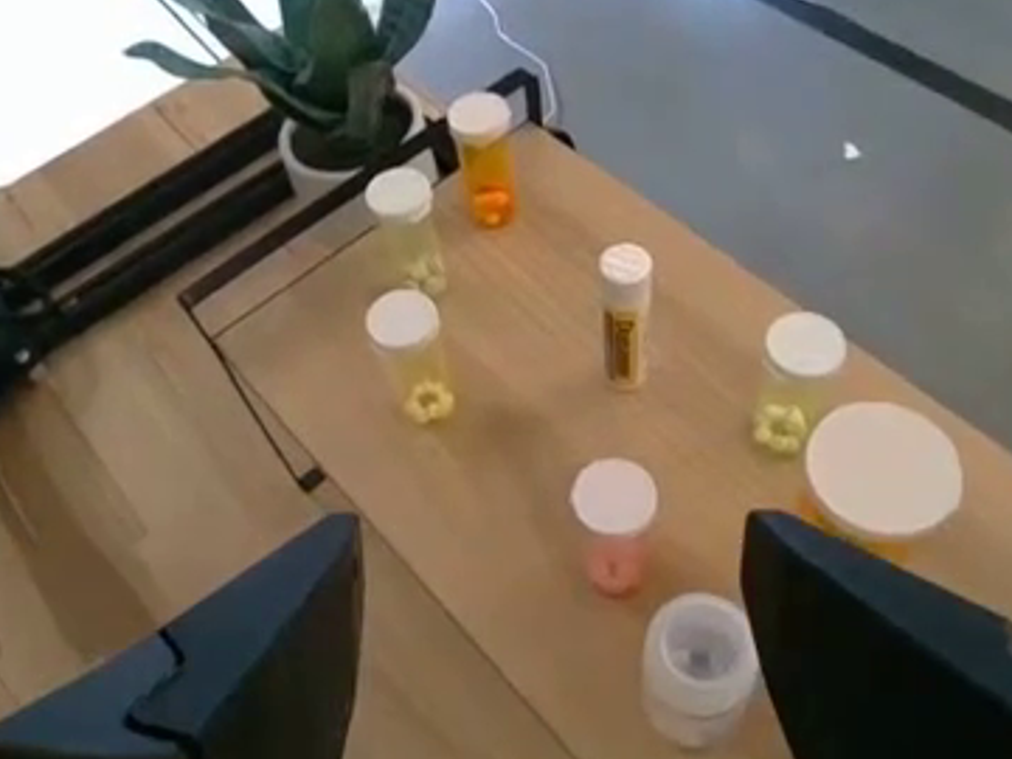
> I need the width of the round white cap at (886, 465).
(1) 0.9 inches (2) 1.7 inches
(2)
